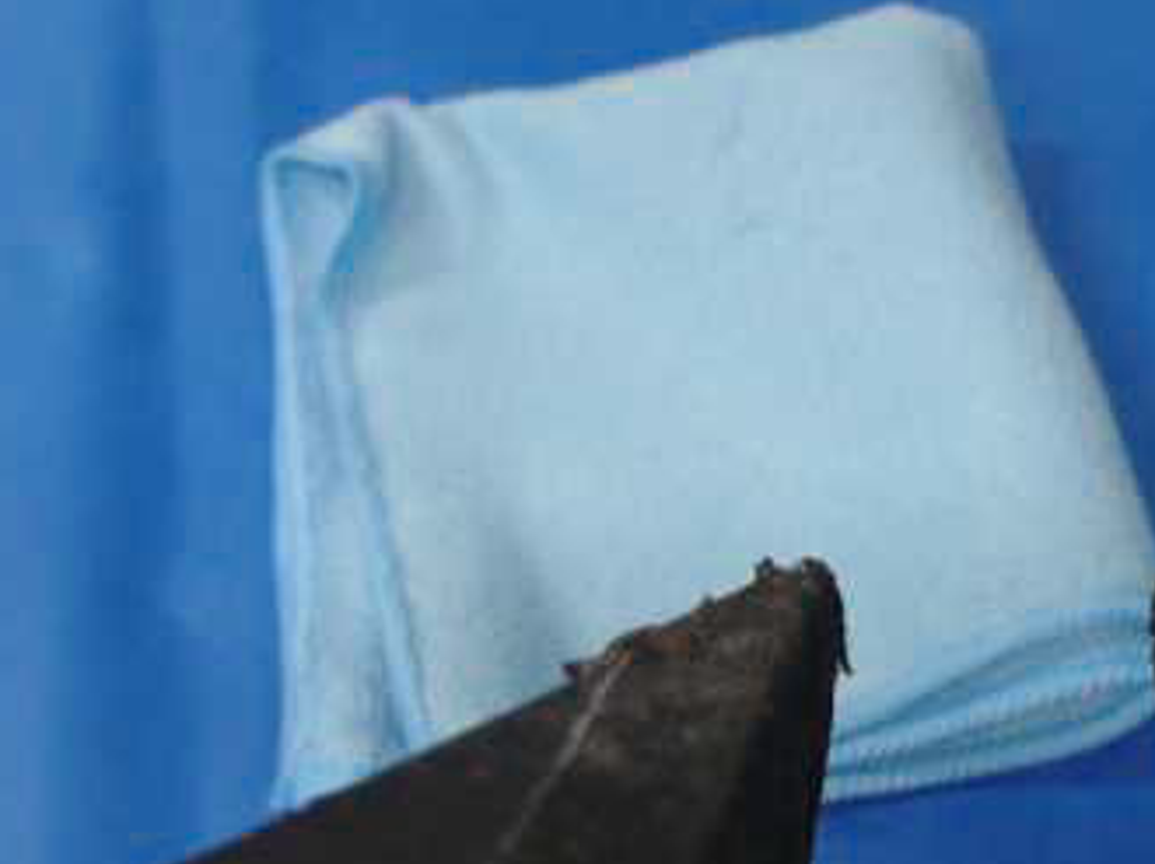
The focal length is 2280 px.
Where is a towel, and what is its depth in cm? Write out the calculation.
Location: (673, 376)
Edge pixels: (278, 415), (1107, 399)
Size in the image = √((1107 - 278)² + (415 - 399)²) = 829 px
Real size ≈ 14.2 cm
Distance from the camera = focal length × real size / size in the image = 2280 × 14.2 / 829 = 39.1 cm
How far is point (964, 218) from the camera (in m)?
0.39
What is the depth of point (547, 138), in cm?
41.7
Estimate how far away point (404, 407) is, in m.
0.39
